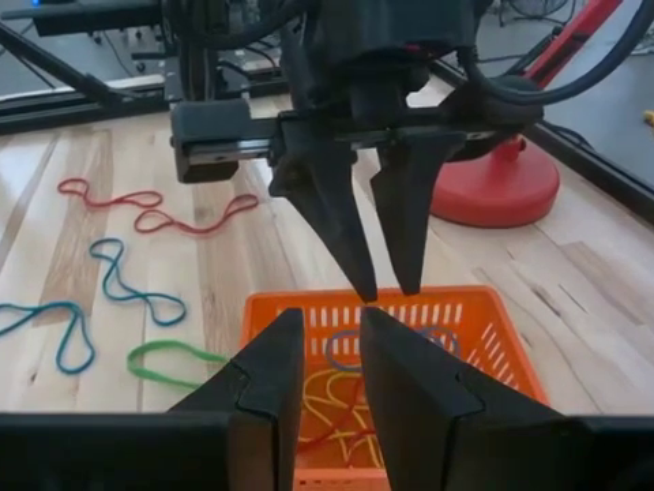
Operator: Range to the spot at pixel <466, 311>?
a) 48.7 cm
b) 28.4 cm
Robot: b
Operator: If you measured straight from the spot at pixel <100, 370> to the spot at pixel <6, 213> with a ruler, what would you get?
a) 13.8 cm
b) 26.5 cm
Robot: b
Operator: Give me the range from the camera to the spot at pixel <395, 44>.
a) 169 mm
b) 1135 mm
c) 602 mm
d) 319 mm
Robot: a
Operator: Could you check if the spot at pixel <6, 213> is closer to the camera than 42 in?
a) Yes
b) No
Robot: a
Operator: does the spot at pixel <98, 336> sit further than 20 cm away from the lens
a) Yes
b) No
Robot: a
